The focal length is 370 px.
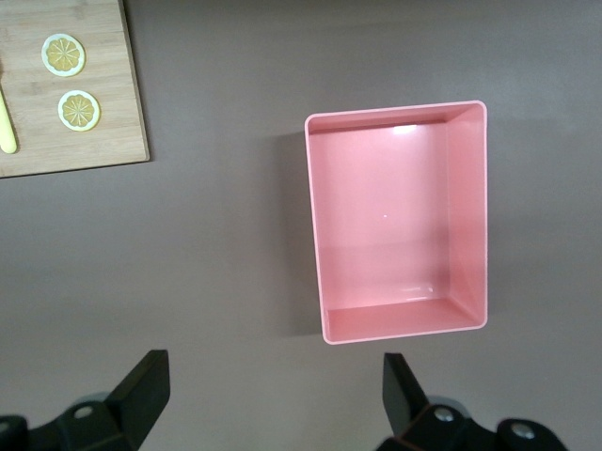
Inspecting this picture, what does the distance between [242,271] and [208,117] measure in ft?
0.82

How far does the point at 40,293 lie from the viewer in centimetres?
59.4

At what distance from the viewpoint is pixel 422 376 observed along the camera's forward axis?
645 millimetres

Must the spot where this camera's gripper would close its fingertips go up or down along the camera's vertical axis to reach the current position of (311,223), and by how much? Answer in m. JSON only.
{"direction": "up", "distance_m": 0.066}

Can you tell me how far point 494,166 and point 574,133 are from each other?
13.8 centimetres

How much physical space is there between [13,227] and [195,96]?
35.9 cm

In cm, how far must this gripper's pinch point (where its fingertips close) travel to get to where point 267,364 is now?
50.2

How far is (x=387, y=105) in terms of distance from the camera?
0.57 m

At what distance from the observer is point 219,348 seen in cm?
62.2

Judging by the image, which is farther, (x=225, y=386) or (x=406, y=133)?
(x=225, y=386)

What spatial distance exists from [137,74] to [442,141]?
481 mm

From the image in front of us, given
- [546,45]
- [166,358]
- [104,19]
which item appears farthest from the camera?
[546,45]

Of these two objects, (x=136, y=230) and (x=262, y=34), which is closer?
(x=262, y=34)

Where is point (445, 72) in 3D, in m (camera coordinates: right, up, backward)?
(0.220, 0.239, -0.559)

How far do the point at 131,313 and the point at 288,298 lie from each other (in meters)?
0.26

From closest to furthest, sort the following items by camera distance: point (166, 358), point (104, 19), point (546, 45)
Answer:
point (166, 358) < point (104, 19) < point (546, 45)

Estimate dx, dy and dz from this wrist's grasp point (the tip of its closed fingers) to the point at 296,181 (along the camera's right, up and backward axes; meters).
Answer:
(0.000, 0.132, -0.416)

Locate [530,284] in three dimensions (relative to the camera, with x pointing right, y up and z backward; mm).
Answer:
(393, -99, -622)

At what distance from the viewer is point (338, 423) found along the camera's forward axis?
655 millimetres

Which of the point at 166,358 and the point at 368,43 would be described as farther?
the point at 368,43

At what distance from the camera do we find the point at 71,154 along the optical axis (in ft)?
1.81

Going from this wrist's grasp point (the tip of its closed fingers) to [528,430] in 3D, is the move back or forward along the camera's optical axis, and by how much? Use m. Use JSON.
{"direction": "back", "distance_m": 0.070}

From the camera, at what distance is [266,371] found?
2.075 ft

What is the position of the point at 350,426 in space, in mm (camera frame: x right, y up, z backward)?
(85, -362, -657)

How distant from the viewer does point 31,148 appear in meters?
0.55

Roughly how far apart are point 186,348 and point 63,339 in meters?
0.21

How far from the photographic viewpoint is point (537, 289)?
2.050ft
